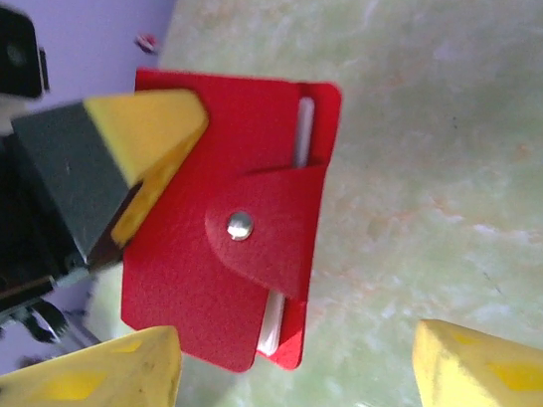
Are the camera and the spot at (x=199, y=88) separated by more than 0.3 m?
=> no
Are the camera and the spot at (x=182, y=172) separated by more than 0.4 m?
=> no
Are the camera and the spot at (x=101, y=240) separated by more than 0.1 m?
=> yes
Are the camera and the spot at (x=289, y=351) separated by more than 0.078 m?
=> yes
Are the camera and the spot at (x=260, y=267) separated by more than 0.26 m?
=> no
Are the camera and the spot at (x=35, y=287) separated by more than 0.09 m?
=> yes
